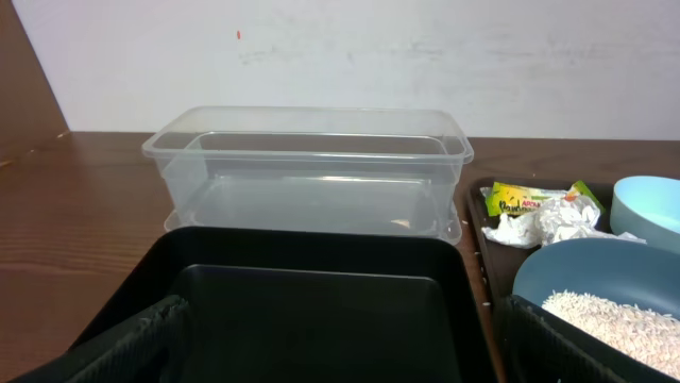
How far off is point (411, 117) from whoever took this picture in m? ~0.399 m.
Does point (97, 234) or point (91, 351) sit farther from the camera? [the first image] Point (97, 234).
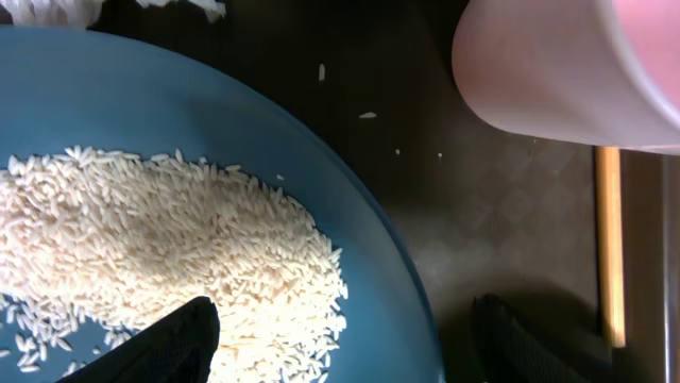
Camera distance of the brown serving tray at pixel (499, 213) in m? ~0.139 m.
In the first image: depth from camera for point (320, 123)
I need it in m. ~0.422 m.
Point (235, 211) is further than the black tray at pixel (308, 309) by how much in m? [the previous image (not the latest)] ~0.075 m.
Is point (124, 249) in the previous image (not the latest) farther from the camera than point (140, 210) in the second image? Yes.
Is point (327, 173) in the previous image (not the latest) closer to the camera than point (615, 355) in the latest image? No.
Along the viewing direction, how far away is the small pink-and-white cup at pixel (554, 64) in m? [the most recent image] ~0.065 m.
